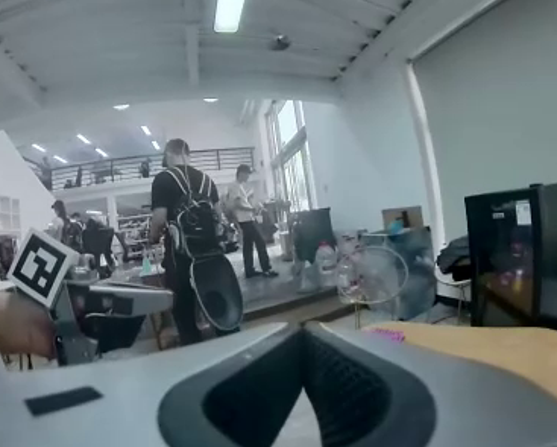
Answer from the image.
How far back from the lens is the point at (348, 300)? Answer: 230.9 cm
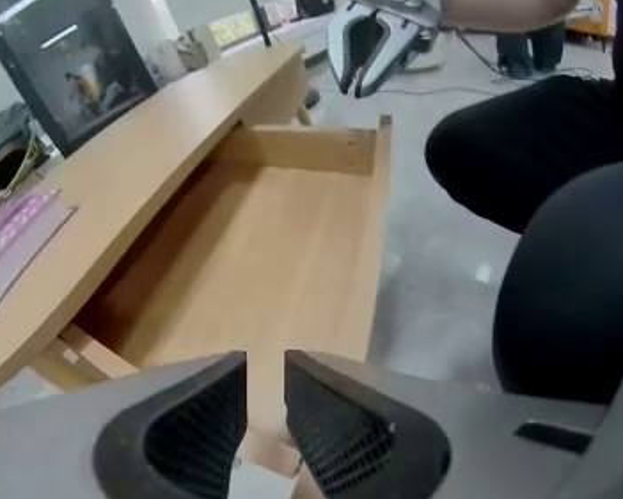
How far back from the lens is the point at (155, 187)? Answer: 20.4 cm
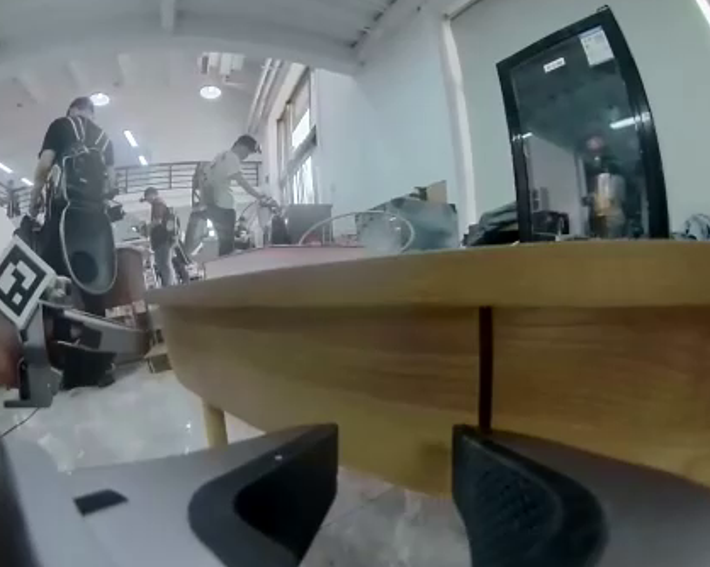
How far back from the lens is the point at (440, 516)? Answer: 34.0 cm
